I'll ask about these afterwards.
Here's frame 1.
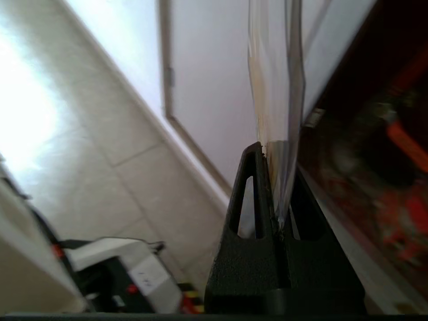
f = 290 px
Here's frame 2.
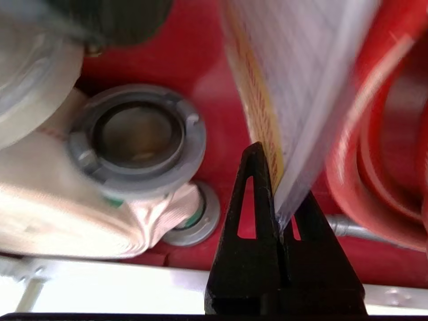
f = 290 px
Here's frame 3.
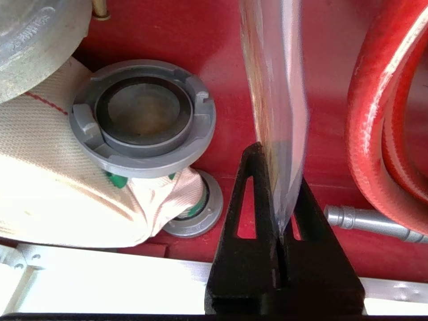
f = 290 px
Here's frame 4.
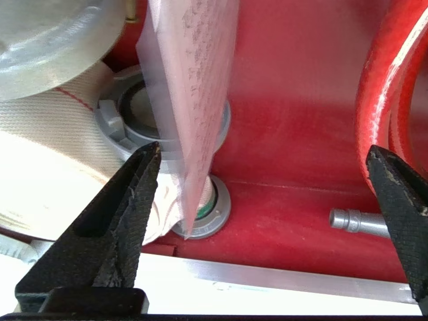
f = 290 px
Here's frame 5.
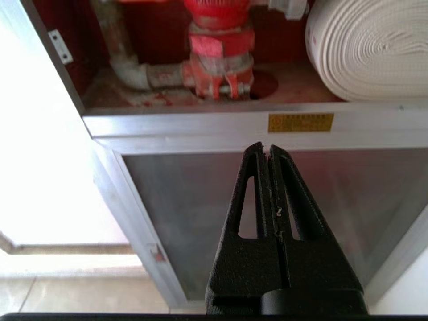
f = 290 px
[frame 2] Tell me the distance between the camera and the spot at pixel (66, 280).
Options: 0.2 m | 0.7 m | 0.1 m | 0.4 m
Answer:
0.4 m
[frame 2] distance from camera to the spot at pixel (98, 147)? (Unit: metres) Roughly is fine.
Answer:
0.2 m.
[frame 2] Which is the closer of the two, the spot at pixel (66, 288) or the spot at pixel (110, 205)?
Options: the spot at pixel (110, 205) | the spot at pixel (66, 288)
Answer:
the spot at pixel (110, 205)
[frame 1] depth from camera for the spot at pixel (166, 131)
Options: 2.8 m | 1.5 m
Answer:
1.5 m
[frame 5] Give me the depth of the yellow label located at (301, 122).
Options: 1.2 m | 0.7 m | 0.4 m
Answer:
0.4 m
